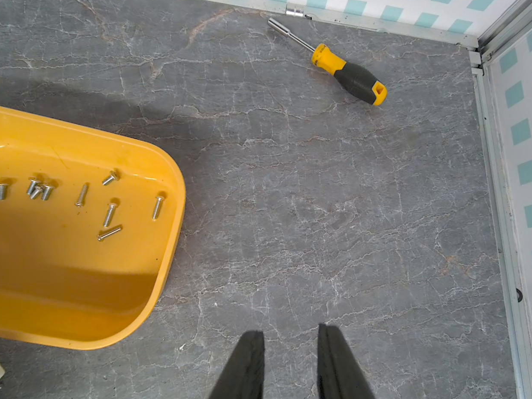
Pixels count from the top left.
- remaining stroke from the fingertips to the yellow-and-black-handled screwdriver seen at 350,73: 34.2 centimeters.
- the yellow-and-black-handled screwdriver seen at 350,73 vertical displacement from TCP boresight, wrist camera: 4.5 centimeters up.
- fingertip-to-yellow-and-black-handled screwdriver seen at 350,73 lateral offset: 7.4 centimeters to the right.
